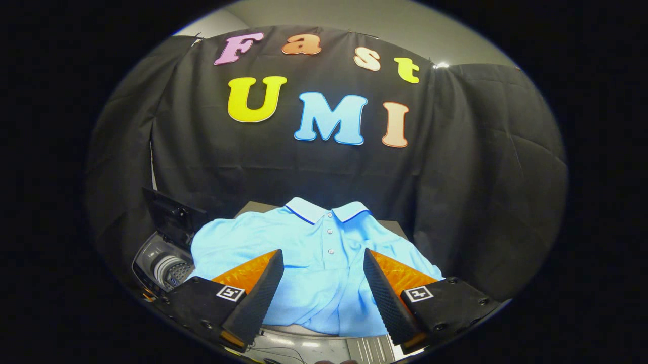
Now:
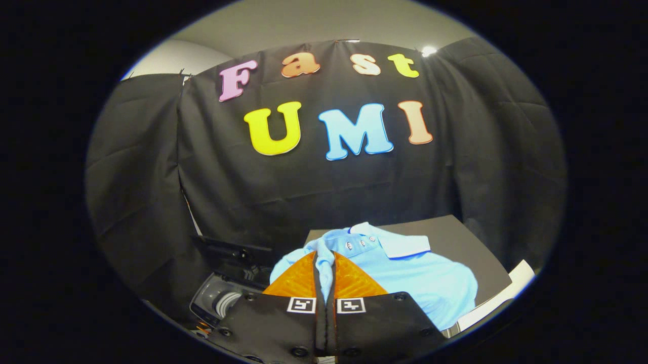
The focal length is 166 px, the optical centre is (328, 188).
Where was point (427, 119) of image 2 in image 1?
[408, 125]
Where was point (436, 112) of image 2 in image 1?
[420, 121]
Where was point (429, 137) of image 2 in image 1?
[404, 142]
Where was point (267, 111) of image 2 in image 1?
[252, 80]
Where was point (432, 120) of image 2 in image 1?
[412, 127]
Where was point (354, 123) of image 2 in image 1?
[332, 109]
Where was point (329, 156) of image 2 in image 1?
[297, 135]
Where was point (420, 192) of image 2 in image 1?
[376, 192]
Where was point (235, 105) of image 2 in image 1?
[226, 70]
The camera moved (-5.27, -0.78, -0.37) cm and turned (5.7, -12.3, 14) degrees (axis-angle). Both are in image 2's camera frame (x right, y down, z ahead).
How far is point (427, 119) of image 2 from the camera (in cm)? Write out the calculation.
Same point in image 1: (408, 125)
Lens distortion: too large to triangulate
Depth by eye ≈ 75.5 cm
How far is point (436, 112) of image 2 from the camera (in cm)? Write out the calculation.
Same point in image 1: (420, 121)
Lens distortion: too large to triangulate
Depth by eye ≈ 74.1 cm
